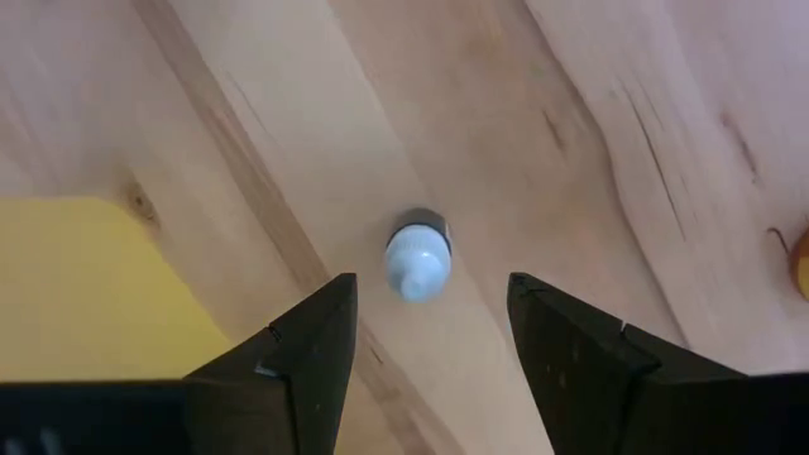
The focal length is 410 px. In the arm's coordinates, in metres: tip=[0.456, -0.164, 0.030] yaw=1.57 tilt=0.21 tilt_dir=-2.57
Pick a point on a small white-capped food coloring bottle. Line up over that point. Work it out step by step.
Small white-capped food coloring bottle: at (417, 257)
Where the gripper would land: (445, 262)
Offset right in the picture ≈ -0.006 m
Offset up in the picture ≈ 0.013 m
Picture right, in the arm's axes = (cos(yaw), sin(yaw)) = (cos(1.57), sin(1.57)) = (0.001, 1.000)
Picture up, in the arm's axes = (-sin(yaw), cos(yaw)) = (-1.000, 0.001)
Move = offset right × picture right + offset up × picture up = -0.006 × (0.001, 1.000) + 0.013 × (-1.000, 0.001) = (-0.013, -0.006) m
Goal = tip + move = (0.456, -0.164) + (-0.013, -0.006) = (0.443, -0.170) m
Distance to move = √((-0.013)² + (-0.006)²) = 0.014 m
Lined up before the move (within 0.02 m)? 0.014 < 0.02, so yes
